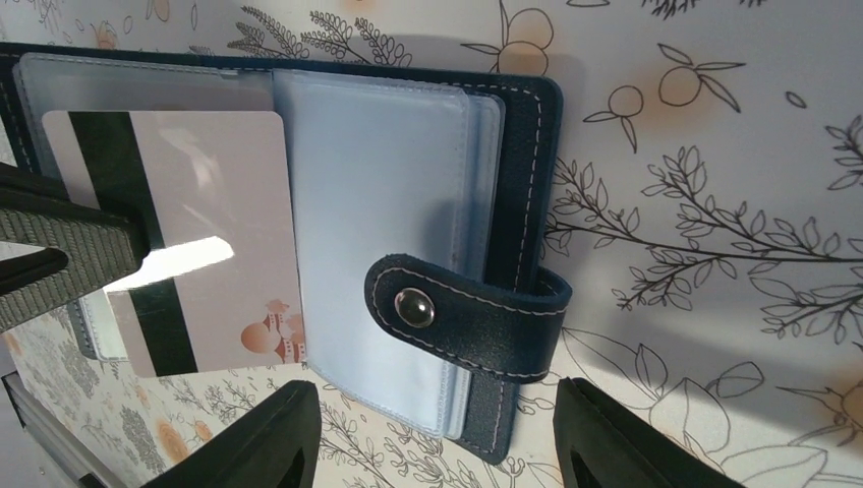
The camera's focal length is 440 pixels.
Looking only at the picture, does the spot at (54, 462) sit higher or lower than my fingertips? lower
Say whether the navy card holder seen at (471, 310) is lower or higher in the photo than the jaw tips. higher
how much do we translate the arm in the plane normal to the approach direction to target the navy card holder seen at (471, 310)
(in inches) right 0.2; up 0.8
